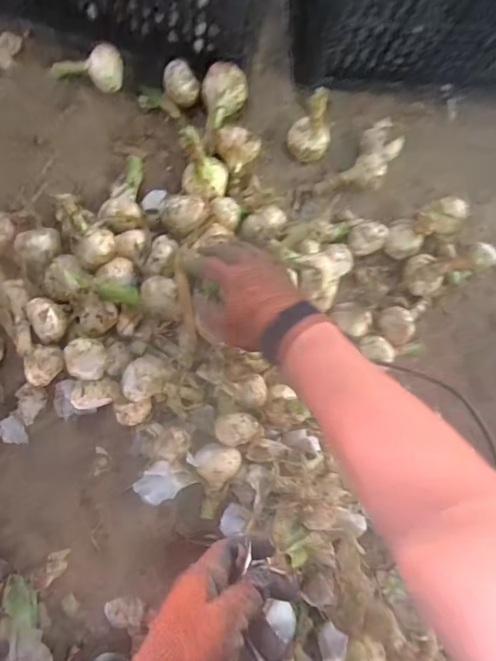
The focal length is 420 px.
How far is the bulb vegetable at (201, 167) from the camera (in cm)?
52.7
